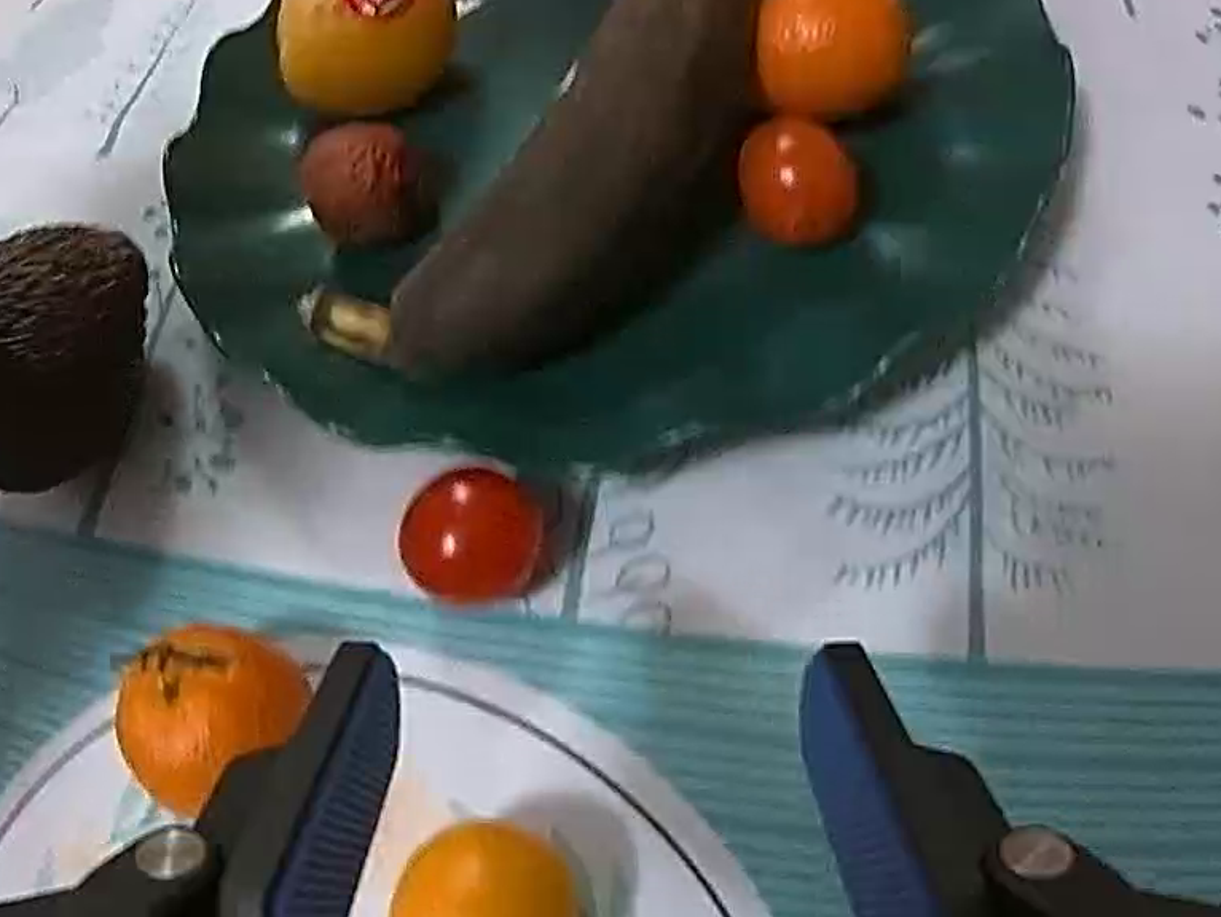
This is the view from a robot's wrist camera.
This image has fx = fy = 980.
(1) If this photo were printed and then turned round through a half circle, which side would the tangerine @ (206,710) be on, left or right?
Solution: Right
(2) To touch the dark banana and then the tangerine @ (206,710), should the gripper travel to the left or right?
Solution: Left
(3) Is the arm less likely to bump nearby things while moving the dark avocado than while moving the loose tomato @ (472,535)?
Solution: No
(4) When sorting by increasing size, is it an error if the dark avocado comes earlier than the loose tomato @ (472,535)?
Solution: Yes
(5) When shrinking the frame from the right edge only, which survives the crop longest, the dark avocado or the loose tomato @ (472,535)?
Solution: The dark avocado
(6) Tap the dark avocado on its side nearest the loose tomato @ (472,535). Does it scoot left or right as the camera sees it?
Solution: Left
